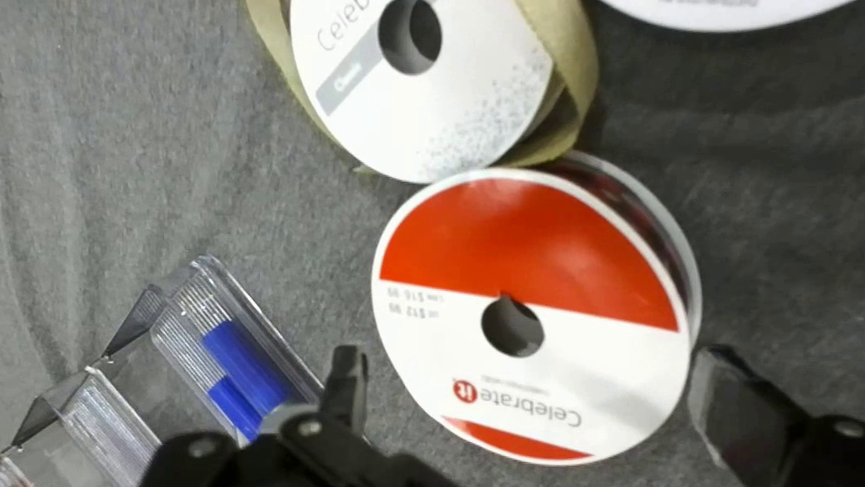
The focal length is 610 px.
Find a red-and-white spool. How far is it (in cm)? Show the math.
Location: (554, 312)
Edges: (379, 241), (682, 393)
Size in the image = √((682 - 379)² + (393 - 241)²) = 339 px
Physical size ≈ 9.8 cm
Depth = focal length × physical size / size in the image = 610 × 9.8 / 339 = 17.6 cm
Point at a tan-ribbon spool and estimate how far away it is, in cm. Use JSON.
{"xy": [452, 100], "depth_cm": 16.7}
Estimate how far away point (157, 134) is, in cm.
26.8
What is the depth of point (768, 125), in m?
0.153
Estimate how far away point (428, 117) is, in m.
0.172
